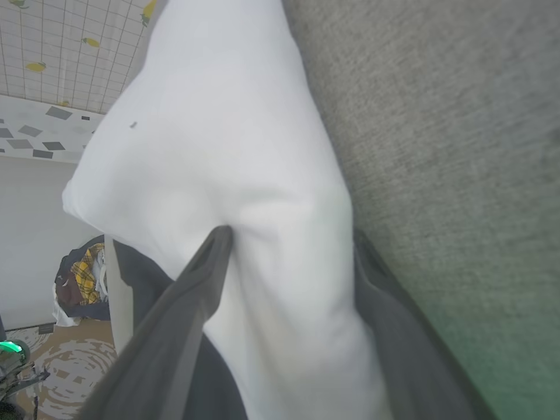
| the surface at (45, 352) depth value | 4 ft. |
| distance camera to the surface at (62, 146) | 4 ft. |
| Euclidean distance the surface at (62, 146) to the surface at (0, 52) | 2 ft. |
